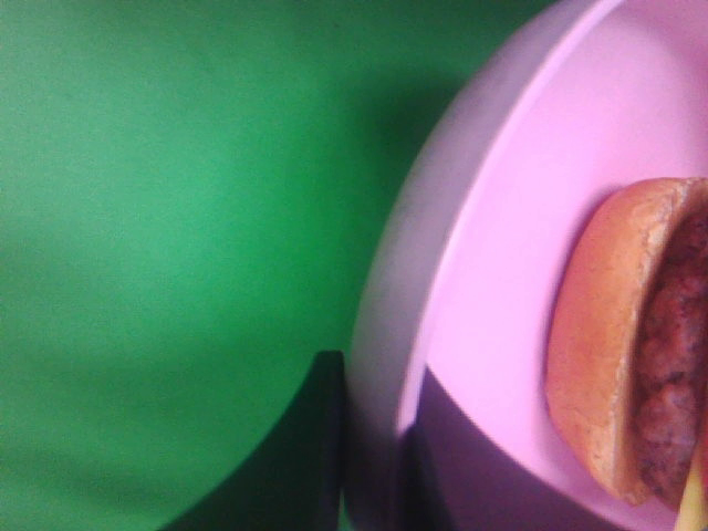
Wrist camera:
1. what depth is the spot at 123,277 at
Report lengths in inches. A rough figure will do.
7 inches.
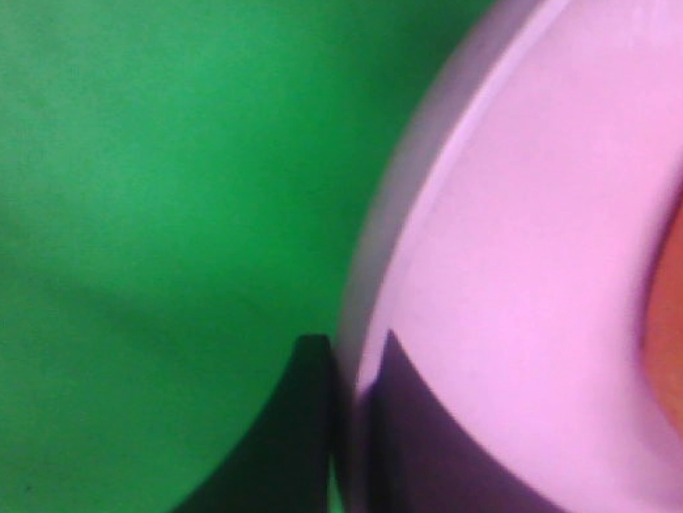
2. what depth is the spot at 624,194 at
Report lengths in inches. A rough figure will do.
5 inches.
